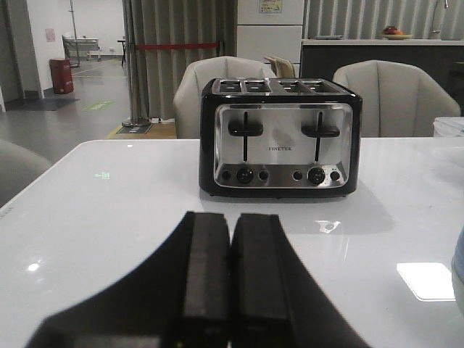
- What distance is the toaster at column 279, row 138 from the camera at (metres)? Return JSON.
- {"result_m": 0.561}
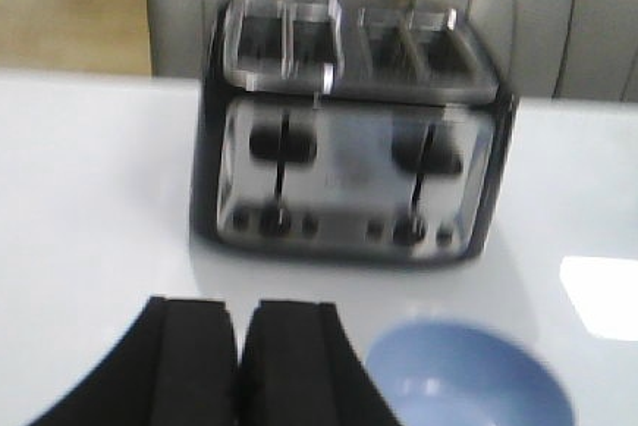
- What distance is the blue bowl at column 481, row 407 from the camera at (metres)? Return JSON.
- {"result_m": 0.512}
